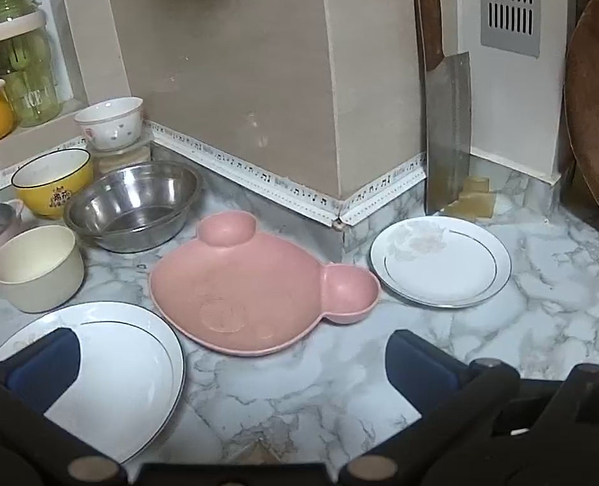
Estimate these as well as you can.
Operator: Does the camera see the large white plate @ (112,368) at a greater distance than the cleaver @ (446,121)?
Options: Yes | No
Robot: No
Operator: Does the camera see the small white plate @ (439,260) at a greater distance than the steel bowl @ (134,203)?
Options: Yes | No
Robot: No
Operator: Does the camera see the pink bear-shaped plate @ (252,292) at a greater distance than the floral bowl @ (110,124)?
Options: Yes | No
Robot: No
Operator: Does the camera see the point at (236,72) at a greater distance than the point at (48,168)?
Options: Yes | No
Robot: No
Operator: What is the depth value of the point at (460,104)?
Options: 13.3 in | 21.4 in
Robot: 21.4 in
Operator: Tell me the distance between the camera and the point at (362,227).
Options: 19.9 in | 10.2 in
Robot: 19.9 in
